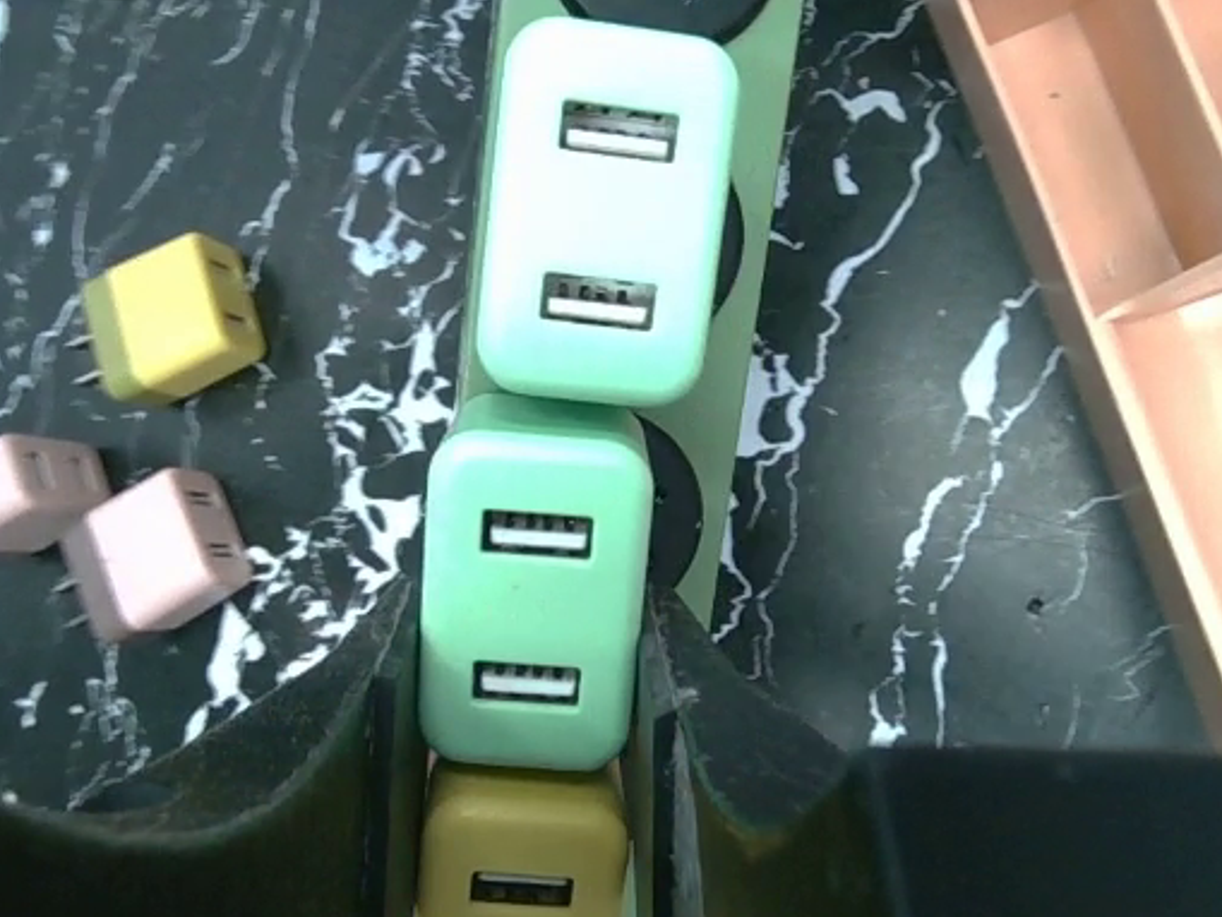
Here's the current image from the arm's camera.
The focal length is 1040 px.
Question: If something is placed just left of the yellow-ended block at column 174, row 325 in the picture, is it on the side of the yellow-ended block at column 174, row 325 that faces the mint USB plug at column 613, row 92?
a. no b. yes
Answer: a

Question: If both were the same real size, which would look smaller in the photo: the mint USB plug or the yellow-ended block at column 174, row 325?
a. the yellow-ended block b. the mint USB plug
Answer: a

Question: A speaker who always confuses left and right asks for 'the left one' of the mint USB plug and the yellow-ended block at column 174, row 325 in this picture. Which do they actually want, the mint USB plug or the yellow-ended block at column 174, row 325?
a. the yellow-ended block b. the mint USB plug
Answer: b

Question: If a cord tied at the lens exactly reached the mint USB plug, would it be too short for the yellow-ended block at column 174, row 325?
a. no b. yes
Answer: b

